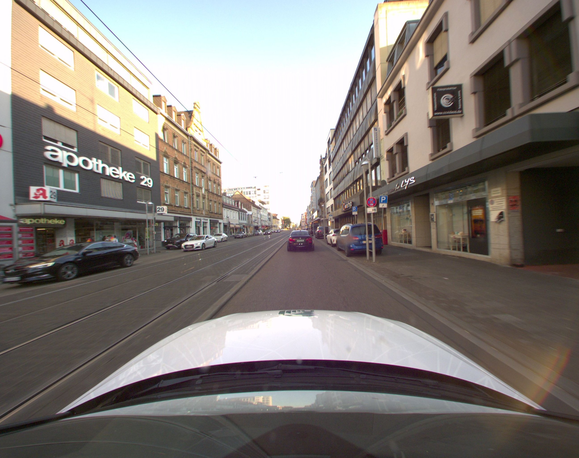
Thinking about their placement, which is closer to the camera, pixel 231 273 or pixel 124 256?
pixel 231 273

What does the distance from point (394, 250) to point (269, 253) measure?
289 inches

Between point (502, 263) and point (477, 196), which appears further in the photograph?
point (477, 196)

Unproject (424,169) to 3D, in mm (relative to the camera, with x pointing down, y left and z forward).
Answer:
(-2318, -5301, 8778)

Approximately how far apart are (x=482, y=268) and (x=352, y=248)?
5152mm

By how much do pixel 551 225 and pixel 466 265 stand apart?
8.95ft

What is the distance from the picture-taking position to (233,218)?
54087mm

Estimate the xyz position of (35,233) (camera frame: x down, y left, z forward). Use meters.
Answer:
(0.37, 16.16, 13.56)

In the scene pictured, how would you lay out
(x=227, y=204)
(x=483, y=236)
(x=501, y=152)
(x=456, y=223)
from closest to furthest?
1. (x=501, y=152)
2. (x=483, y=236)
3. (x=456, y=223)
4. (x=227, y=204)

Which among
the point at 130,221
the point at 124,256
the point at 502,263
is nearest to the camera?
the point at 502,263

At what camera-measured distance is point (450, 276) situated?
610 cm

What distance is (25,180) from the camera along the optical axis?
43.0 feet

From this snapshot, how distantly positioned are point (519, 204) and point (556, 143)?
254 cm

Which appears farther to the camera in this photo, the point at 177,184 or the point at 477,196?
the point at 177,184

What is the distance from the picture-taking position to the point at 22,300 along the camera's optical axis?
5348 mm

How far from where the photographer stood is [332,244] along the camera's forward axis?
57.2ft

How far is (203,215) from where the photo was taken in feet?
120

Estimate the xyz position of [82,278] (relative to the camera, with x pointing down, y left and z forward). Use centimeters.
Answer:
(199, 842, 863)

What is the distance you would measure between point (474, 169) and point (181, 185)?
106ft

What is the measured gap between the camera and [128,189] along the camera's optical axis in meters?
21.0

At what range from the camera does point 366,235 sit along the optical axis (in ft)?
32.9

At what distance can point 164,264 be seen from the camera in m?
10.7

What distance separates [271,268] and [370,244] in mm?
5295
